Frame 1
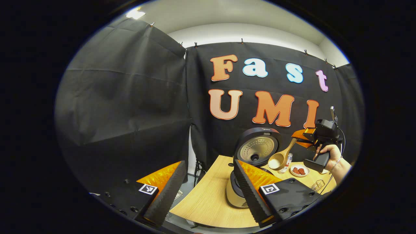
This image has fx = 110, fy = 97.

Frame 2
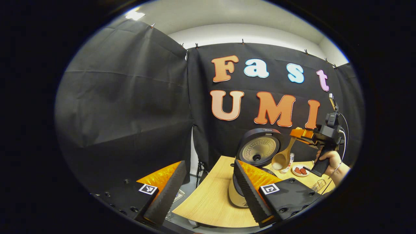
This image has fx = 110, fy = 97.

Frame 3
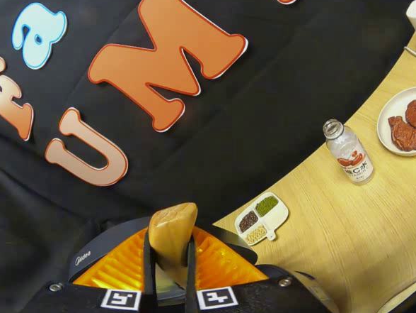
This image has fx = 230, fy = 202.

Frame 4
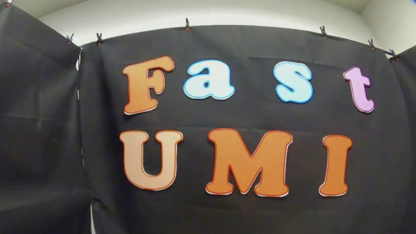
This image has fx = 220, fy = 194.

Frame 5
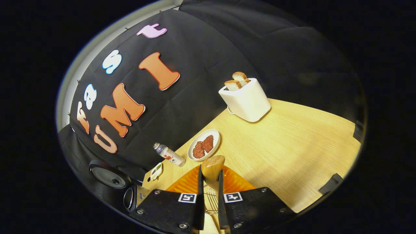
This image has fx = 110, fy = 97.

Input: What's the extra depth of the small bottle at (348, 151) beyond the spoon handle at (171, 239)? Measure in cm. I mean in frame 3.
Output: About 25.9 cm
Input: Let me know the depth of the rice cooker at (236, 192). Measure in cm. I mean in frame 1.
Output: About 28.5 cm
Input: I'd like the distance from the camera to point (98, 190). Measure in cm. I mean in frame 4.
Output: About 90.8 cm
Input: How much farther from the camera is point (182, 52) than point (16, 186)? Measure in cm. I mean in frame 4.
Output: About 56.7 cm
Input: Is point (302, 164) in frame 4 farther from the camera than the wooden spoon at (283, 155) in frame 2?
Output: Yes
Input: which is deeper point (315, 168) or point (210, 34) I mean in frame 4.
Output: Point (210, 34)
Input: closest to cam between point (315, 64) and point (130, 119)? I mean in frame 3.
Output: Point (315, 64)
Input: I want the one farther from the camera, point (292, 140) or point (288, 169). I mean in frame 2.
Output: Point (288, 169)
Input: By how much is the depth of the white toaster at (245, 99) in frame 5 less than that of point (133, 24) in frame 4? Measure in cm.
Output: 81.4 cm
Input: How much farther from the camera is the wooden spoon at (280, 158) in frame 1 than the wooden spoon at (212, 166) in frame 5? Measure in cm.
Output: 18.9 cm
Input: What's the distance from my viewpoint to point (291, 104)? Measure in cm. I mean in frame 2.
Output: About 68.1 cm
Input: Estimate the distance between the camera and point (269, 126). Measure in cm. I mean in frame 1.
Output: About 78.5 cm
